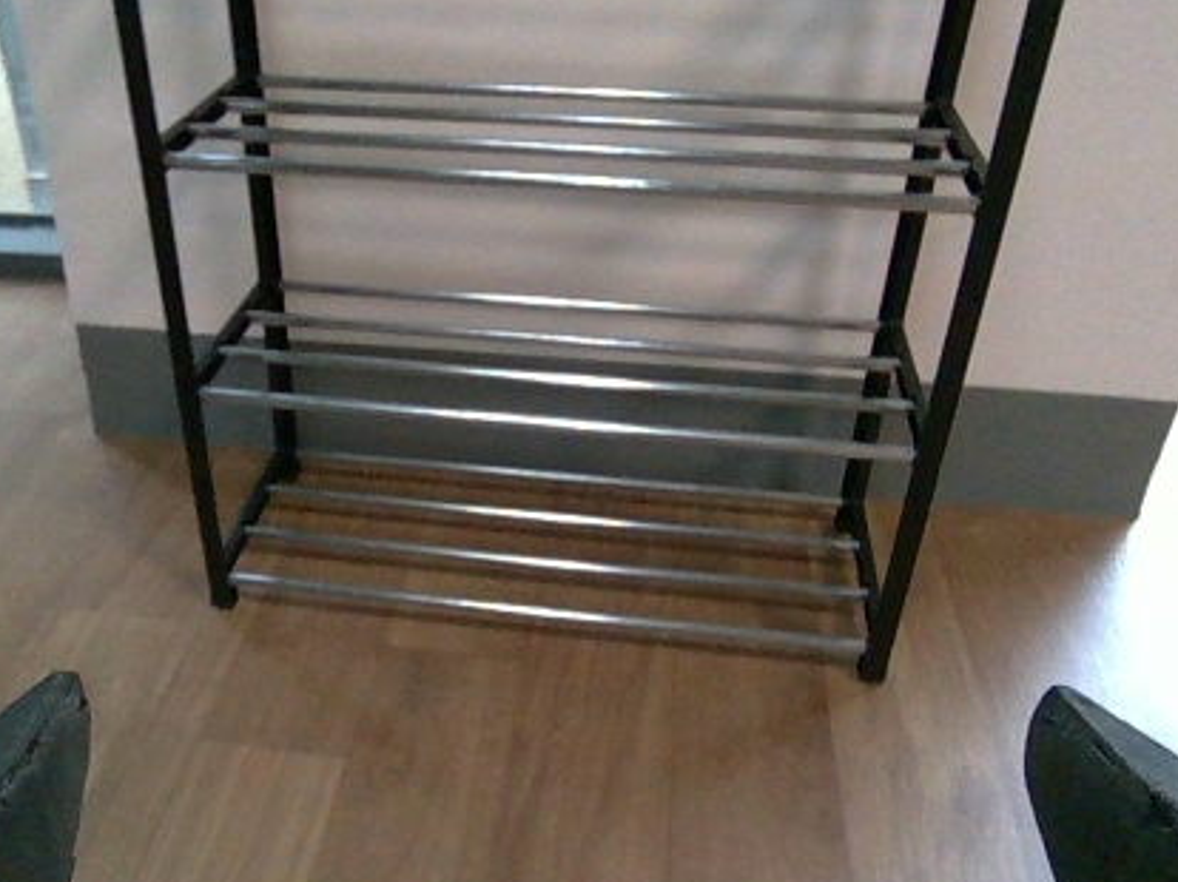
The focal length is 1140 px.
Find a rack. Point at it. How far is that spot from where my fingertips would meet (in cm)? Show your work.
Where the fingertips would meet: at (556, 715), depth ≈ 10.0 cm
Rack: at (496, 524), depth ≈ 96.1 cm
Forward = object depth - fingertip depth = 96.1 - 10.0 = 86.1 cm
Right of the fingertips ≈ 1.7 cm
Down from the fingertips ≈ 3.2 cm
Total distance = √(forward² + right² + down²) = √(86.1² + 1.7² + 3.2²) = 86.2 cm
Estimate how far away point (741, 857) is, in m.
0.681
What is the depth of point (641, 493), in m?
1.001
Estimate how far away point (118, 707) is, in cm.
78.5
